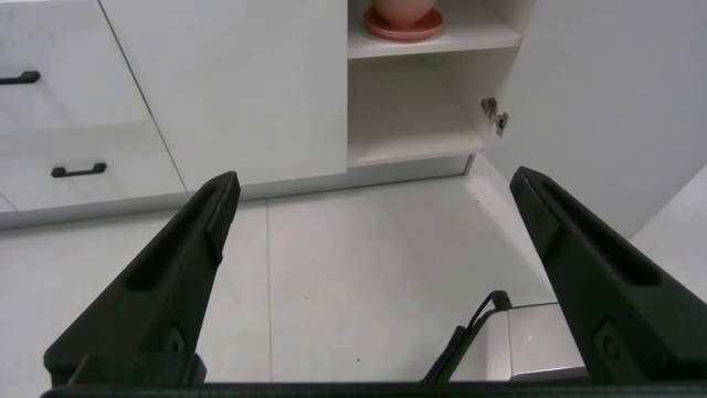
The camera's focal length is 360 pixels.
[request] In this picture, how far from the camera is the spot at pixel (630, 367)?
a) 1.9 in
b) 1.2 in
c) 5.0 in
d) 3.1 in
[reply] d
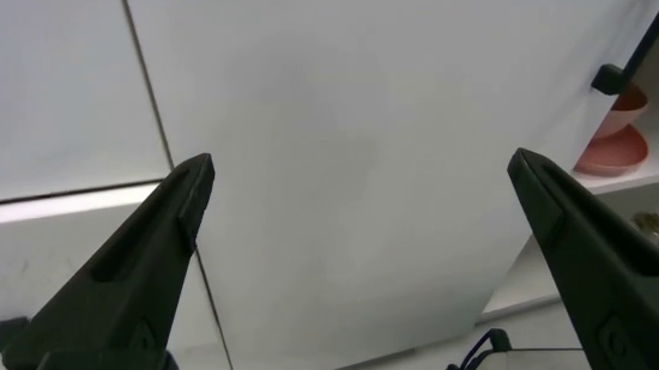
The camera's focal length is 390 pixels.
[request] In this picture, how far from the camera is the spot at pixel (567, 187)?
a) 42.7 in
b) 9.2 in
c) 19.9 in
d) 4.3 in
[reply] d
